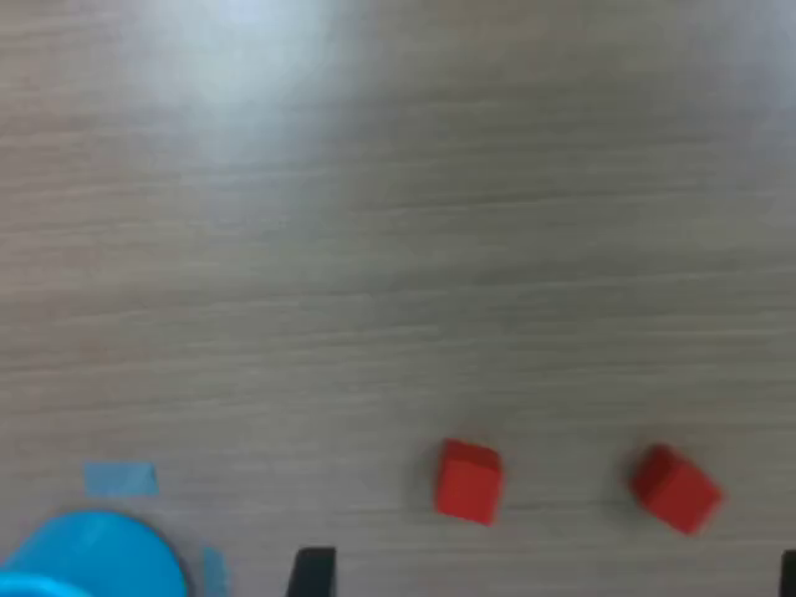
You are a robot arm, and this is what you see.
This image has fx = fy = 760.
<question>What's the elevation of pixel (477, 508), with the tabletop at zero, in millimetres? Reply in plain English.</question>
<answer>It's 30 millimetres up.</answer>
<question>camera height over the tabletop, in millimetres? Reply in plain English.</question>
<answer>The camera is at 336 millimetres.</answer>
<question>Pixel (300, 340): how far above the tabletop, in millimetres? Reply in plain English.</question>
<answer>Its height is 0 millimetres.</answer>
